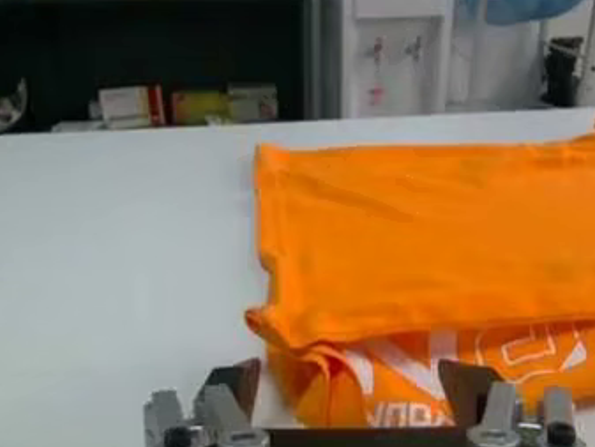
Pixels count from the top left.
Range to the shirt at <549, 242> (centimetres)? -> 36.6 cm
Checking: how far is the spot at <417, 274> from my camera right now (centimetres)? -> 33.7 cm
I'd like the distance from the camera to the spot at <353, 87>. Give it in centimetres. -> 155.6 cm
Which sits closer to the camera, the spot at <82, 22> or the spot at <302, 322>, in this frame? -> the spot at <302, 322>
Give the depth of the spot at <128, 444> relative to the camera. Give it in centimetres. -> 23.5 cm
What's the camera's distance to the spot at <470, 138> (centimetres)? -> 55.7 cm
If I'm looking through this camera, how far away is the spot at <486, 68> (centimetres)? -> 196.2 cm
